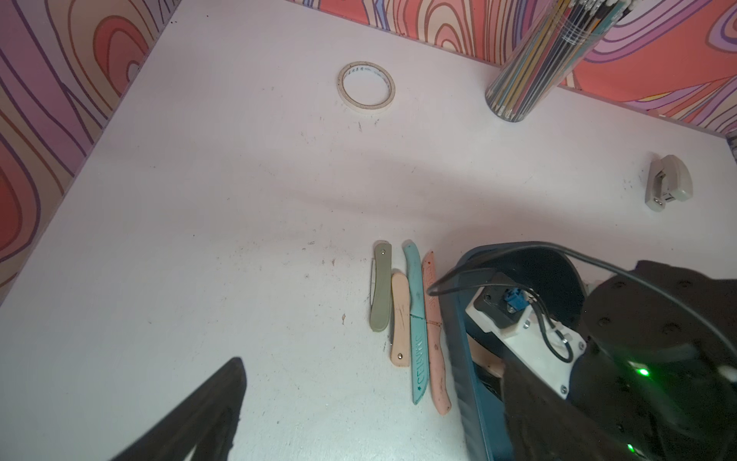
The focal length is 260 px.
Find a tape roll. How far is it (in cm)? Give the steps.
Location: (359, 66)
Opposite edges: (339, 74), (392, 100)
Span in the image = sqrt((392 - 339)**2 + (100 - 74)**2) = 59 px
Physical span ~ 9.2 cm
Depth = focal length * physical span / span in the image = 260 * 9.2 / 59 = 40.5 cm
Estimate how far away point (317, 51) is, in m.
0.415
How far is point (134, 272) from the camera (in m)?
0.271
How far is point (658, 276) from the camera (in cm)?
15.8
